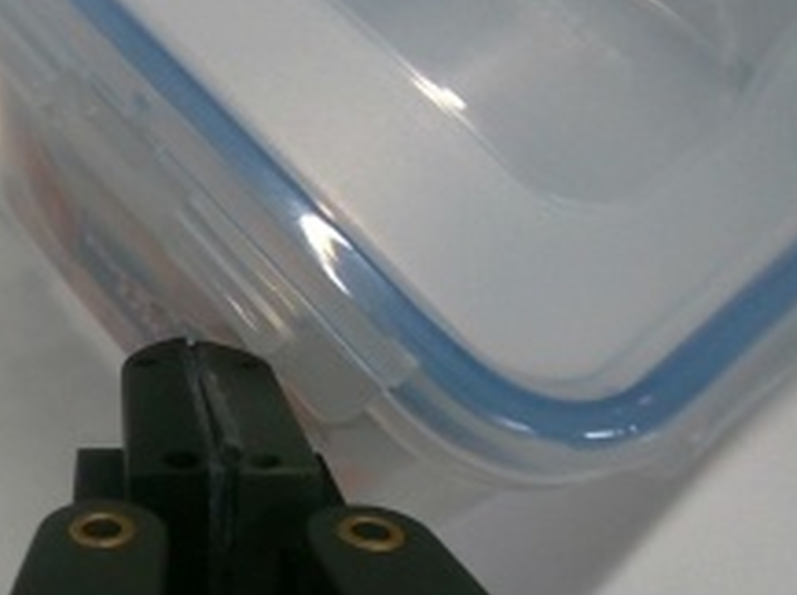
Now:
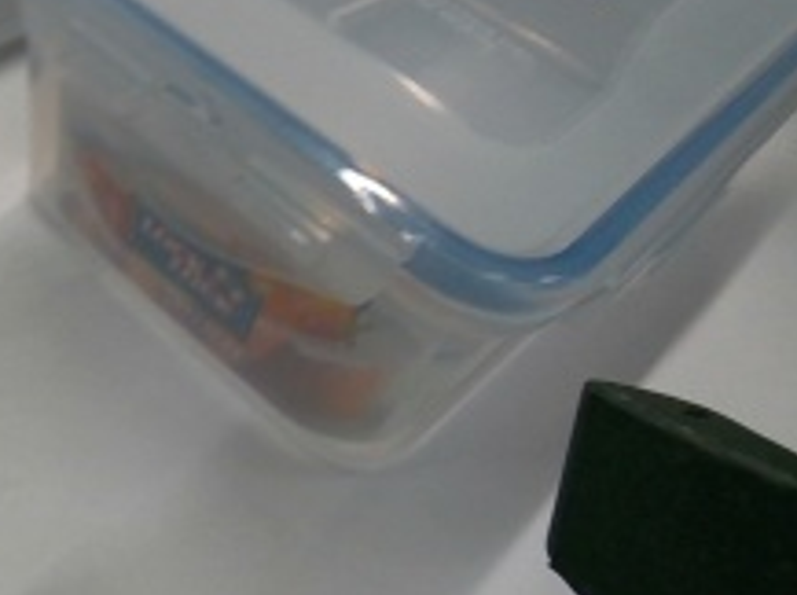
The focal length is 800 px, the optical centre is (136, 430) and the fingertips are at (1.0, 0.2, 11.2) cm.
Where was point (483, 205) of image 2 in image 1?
[512, 302]
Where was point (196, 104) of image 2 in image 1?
[125, 107]
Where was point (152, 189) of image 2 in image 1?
[89, 200]
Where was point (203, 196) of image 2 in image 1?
[150, 228]
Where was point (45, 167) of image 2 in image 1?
out of view
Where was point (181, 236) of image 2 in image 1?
[126, 263]
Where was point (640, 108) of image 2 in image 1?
[781, 152]
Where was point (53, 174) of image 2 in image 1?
out of view
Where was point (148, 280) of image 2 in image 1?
[95, 301]
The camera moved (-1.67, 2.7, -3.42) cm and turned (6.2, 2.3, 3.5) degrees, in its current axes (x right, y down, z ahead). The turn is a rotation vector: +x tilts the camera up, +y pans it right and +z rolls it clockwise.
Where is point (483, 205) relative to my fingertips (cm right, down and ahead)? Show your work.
In image 1: (512, 302)
Lens distortion: small
Corrected for the turn = (512, 302) rotated by (-6.2, -2.3, -3.5) degrees = (463, 370)
Parallax in y = 370 − 205 = 165 px
Pixels from centre = 370 − 430 = -60 px
Depth = (focal length × move down − pixels from centre × move ahead) ÷ parallax = (800 × 2.7 − (-60) × (-3.42)) ÷ 165 = (2160 − 205.2) ÷ 165 = 1954.8 ÷ 165 = 11.8 cm
Right of the camera = (x − centre x) × depth ÷ focal length = (483 − 136) × 11.8 ÷ 800 = 5.1 cm
Down from the camera = (y − centre y) × depth ÷ focal length = (205 − 430) × 11.8 ÷ 800 = -3.3 cm
Offset = (right, down, depth) − fingertips = (5.1, -3.3, 11.8) − (1.0, 0.2, 11.2) = (4.1, -3.5, 0.6) cm
Would closing now pinch that exact spot? no
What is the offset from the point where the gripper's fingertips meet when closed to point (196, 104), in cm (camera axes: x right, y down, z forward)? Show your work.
In image 1: (125, 107)
Lens distortion: small
Corrected for the turn = (125, 107) rotated by (-6.2, -2.3, -3.5) degrees = (77, 205)
Parallax in x = 77 − 196 = -119 px
Pixels from centre = 77 − 136 = -59 px
Depth = (focal length × move right − pixels from centre × move ahead) ÷ parallax = (800 × (-1.67) − (-59) × (-3.42)) ÷ (-119) = (-1336 − 201.78) ÷ (-119) = -1537.78 ÷ (-119) = 12.9 cm
Right of the camera = (x − centre x) × depth ÷ focal length = (196 − 136) × 12.9 ÷ 800 = 1.0 cm
Down from the camera = (y − centre y) × depth ÷ focal length = (104 − 430) × 12.9 ÷ 800 = -5.3 cm
Offset = (right, down, depth) − fingertips = (1.0, -5.3, 12.9) − (1.0, 0.2, 11.2) = (0.0, -5.5, 1.7) cm
Would closing now pinch that exact spot? no
